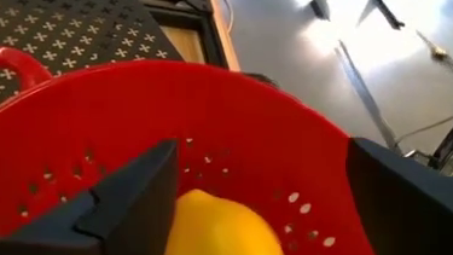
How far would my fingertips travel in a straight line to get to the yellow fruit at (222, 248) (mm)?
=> Approximately 39 mm.
